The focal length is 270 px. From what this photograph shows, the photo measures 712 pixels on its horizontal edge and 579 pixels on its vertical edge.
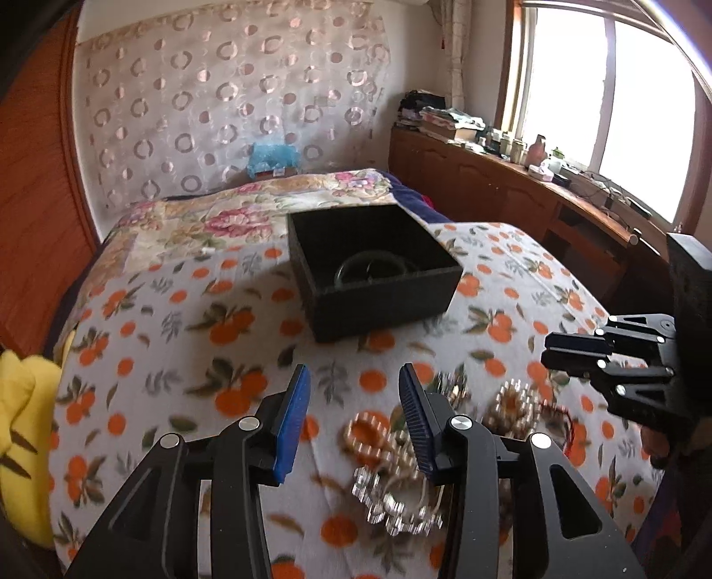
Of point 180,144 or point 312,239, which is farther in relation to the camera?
point 180,144

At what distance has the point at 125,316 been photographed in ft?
0.708

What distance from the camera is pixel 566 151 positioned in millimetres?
1116

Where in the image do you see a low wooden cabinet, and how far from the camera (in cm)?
[512, 196], 120.4 cm

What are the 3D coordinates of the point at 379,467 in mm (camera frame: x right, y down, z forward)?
(15, 101, 147)

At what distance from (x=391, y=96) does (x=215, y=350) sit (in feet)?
7.631

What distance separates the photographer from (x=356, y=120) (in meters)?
1.775

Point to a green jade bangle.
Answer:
(372, 270)

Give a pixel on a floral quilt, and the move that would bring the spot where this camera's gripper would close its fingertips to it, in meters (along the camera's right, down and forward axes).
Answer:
(231, 218), offset (-0.503, -0.378, 0.861)

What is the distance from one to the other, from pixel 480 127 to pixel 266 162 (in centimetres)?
153.0

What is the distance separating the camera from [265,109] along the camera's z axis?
1512 mm

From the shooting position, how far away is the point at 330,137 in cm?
180.8

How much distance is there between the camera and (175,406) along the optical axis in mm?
162

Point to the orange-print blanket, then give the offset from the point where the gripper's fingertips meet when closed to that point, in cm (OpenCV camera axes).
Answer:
[178, 339], offset (-15.8, -0.3, 7.6)

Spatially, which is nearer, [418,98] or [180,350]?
[180,350]

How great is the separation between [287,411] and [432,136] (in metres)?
2.016

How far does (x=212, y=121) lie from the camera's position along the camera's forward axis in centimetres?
138.0

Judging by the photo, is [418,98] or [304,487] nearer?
[304,487]

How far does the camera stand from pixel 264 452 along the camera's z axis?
0.225 feet

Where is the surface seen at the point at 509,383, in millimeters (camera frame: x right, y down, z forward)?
(130, 68, 198)

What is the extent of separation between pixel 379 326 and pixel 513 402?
0.422ft
